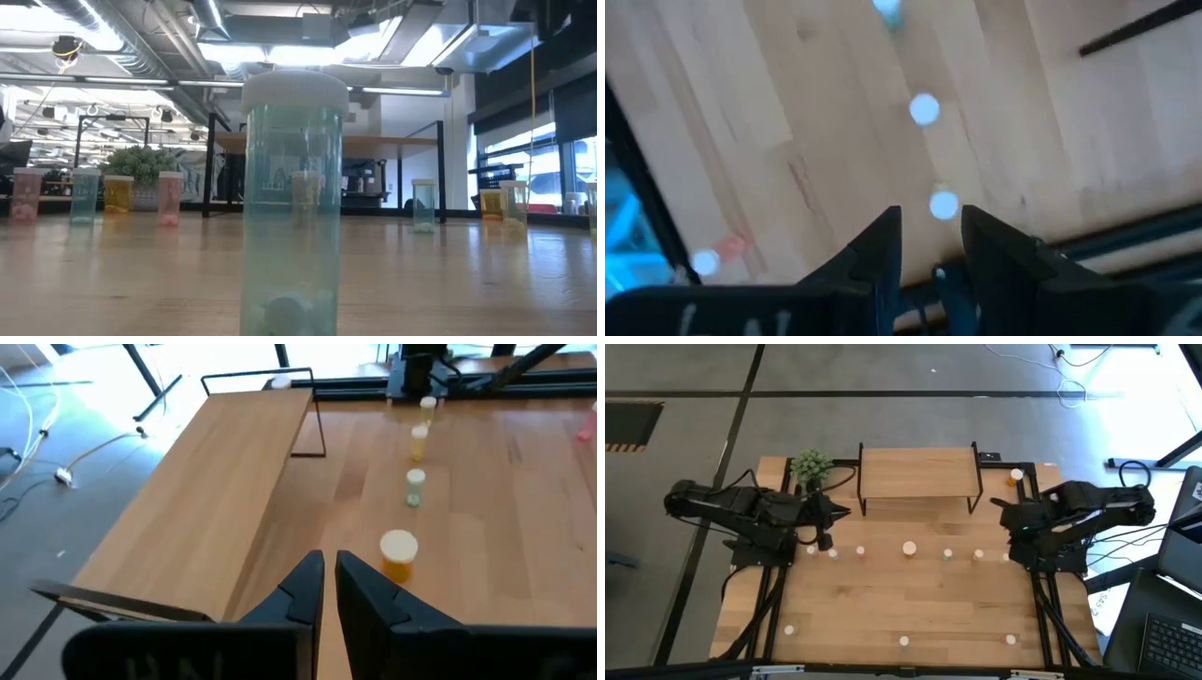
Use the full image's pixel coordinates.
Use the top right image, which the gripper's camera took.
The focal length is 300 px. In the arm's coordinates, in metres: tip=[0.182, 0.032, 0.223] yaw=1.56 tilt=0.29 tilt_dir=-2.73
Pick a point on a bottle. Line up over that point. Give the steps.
Bottle: at (944, 205)
Spot straight below the gripper: (935, 163)
Gap right in the image ≈ 0.009 m
Gap up in the image ≈ -0.034 m
Image right, in the arm's axes = (cos(yaw), sin(yaw)) = (cos(1.56), sin(1.56)) = (0.011, 1.000)
Image up, in the arm's axes = (-sin(yaw), cos(yaw)) = (-1.000, 0.011)
Move = gap right * image right + gap up * image up = 0.009 * (0.011, 1.000) + (-0.034) * (-1.000, 0.011) = (0.034, 0.009) m
New position = tip + move = (0.182, 0.032) + (0.034, 0.009) = (0.216, 0.041) m
Length of the move = sqrt(0.034^2 + 0.009^2) = 0.035 m
Lined up before the move (within 0.02 m)? 0.035 >= 0.02, so no
